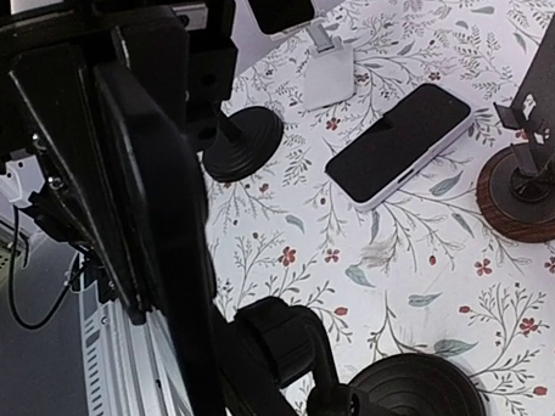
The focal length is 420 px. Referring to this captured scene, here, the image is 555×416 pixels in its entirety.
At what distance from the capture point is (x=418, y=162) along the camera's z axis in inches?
13.99

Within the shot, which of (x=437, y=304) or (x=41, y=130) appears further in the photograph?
(x=437, y=304)

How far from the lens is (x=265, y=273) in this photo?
1.280ft

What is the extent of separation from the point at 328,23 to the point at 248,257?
38.5 cm

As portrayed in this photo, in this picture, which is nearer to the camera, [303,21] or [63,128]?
[63,128]

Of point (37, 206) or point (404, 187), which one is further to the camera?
point (37, 206)

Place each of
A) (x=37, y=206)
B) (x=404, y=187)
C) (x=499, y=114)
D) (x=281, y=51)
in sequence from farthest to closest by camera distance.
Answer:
(x=281, y=51) > (x=37, y=206) > (x=404, y=187) > (x=499, y=114)

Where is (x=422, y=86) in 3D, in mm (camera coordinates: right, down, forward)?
(148, -124, 395)

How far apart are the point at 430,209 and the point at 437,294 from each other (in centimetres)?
7.7

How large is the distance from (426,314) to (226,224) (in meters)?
0.243

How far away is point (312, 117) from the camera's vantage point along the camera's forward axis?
1.574ft

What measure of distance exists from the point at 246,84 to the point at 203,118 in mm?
463

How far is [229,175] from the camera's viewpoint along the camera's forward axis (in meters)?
0.485

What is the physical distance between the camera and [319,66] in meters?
0.519

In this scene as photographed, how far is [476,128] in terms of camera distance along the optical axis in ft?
1.166

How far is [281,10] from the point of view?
43.1cm

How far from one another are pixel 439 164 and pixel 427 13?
0.831 feet

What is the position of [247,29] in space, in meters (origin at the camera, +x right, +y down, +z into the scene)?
(-0.046, -0.290, 0.633)

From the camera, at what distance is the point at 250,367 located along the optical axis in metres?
0.095

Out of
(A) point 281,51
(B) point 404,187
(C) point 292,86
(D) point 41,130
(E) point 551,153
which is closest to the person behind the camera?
(D) point 41,130

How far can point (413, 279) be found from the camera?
312 mm

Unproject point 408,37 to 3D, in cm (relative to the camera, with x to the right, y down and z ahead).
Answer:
(16.4, -21.5, 47.5)

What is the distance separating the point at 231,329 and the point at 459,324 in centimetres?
22.7
